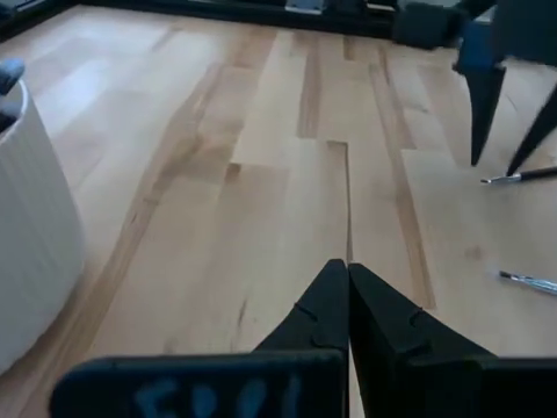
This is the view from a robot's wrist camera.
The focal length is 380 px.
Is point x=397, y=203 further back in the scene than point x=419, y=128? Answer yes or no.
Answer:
No.
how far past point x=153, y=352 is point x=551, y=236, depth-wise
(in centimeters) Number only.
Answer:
6.0
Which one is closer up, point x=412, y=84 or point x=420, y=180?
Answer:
point x=420, y=180
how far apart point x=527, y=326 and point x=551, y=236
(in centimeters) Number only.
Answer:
8.4
